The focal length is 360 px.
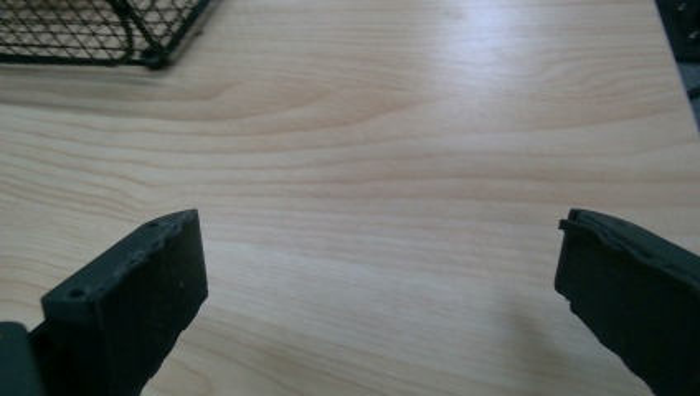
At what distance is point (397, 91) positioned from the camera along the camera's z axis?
0.541ft

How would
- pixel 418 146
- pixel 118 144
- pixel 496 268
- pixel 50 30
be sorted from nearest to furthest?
pixel 496 268, pixel 418 146, pixel 118 144, pixel 50 30

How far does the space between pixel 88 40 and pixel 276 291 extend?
21.6 cm

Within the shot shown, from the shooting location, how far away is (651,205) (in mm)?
121

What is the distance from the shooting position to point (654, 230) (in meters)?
0.12

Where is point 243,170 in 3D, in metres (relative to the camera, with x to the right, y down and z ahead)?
(-0.045, -0.011, 0.152)

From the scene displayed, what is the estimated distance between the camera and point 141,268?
2.55 inches

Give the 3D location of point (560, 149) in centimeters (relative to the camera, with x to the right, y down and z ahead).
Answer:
(8.1, -1.9, 13.7)

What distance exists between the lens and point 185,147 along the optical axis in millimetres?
163

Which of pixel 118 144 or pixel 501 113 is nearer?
pixel 501 113

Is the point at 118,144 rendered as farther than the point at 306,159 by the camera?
Yes

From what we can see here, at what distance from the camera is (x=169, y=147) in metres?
0.17

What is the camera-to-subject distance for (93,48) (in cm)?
21.5

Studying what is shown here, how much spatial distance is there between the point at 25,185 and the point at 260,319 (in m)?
0.14

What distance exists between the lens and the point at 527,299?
0.11m

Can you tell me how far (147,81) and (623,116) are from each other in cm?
22.7

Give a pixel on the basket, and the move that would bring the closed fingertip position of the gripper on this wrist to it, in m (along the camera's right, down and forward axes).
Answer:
[83,32], offset (-0.178, -0.112, 0.114)

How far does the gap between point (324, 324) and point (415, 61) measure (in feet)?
0.42
